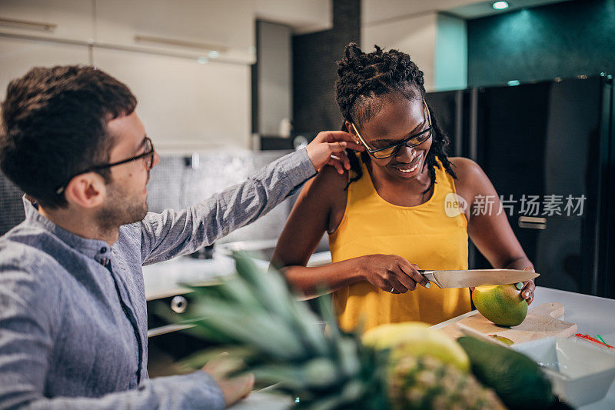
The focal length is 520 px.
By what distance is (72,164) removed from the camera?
0.77 metres

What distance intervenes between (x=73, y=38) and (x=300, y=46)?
1.78 metres

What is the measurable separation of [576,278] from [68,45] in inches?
86.1

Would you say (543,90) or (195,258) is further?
(195,258)

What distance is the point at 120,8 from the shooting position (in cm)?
222

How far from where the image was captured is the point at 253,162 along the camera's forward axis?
10.8ft

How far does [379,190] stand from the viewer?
50.6 inches

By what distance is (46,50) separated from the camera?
207 cm

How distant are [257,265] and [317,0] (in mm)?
2922

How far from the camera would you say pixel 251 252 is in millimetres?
628

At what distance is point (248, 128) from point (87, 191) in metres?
2.04

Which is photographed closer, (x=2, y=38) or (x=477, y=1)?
(x=2, y=38)

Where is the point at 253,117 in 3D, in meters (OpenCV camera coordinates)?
(-0.34, -0.56, 3.33)

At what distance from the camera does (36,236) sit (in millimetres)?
751

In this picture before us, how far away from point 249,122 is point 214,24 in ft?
1.75

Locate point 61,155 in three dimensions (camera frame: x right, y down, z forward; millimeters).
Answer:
(-357, -73, 762)

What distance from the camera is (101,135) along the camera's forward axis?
789 millimetres

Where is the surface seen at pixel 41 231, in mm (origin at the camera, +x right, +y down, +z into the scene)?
(-384, 38, 756)

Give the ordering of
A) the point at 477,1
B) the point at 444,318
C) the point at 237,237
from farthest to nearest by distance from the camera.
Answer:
1. the point at 237,237
2. the point at 477,1
3. the point at 444,318

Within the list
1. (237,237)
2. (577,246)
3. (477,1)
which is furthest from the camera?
(237,237)

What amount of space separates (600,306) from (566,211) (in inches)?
32.8

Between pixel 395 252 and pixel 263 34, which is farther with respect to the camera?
pixel 263 34

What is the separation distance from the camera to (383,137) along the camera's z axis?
115 centimetres
